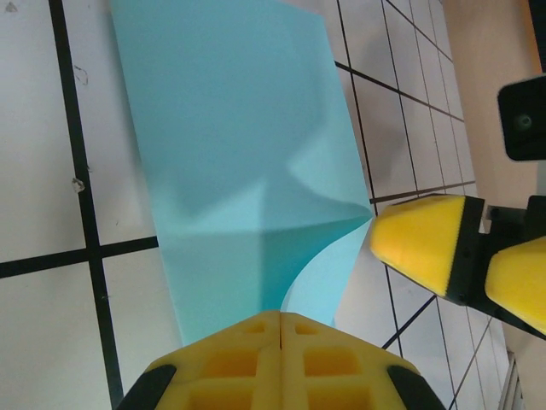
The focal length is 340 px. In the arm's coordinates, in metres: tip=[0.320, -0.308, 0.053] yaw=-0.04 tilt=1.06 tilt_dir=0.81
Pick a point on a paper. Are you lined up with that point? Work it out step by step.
Paper: at (247, 145)
Going straight down, the gripper lands at: (187, 322)
Error right in the image ≈ 0.019 m
Error up in the image ≈ 0.072 m
Image right, in the arm's axes = (cos(yaw), sin(yaw)) = (cos(-0.04), sin(-0.04)) = (0.999, -0.040)
Image up, in the arm's axes = (-sin(yaw), cos(yaw)) = (0.040, 0.999)
Move = error right × image right + error up × image up = 0.019 × (0.999, -0.040) + 0.072 × (0.040, 0.999) = (0.022, 0.071) m
New position = tip + move = (0.320, -0.308) + (0.022, 0.071) = (0.342, -0.237) m
Length of the move = √(0.022² + 0.071²) = 0.074 m
Lined up (within 0.02 m)? 0.074 ≥ 0.02, so no
